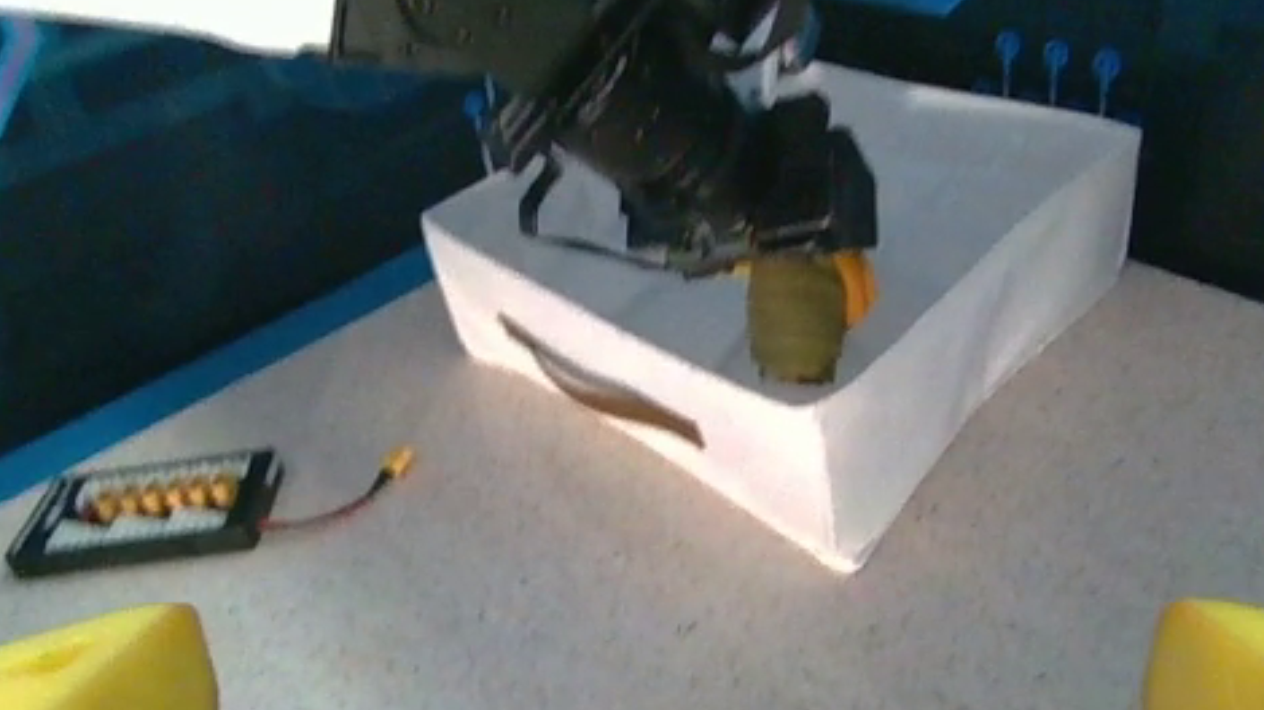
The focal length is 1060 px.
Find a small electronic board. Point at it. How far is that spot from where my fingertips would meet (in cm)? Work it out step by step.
Where the fingertips would meet: pixel (678, 660), depth ≈ 9.3 cm
Small electronic board: pixel (194, 506), depth ≈ 60.5 cm
Forward = object depth − fingertip depth = 60.5 − 9.3 = 51.2 cm
Right of the fingertips ≈ -27.2 cm
Down from the fingertips ≈ 10.3 cm
Distance = √(forward² + right² + down²) = √(51.2² + (-27.2)² + 10.3²) = 58.9 cm
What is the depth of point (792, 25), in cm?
36.2
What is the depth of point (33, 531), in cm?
61.1
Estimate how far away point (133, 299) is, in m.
0.754
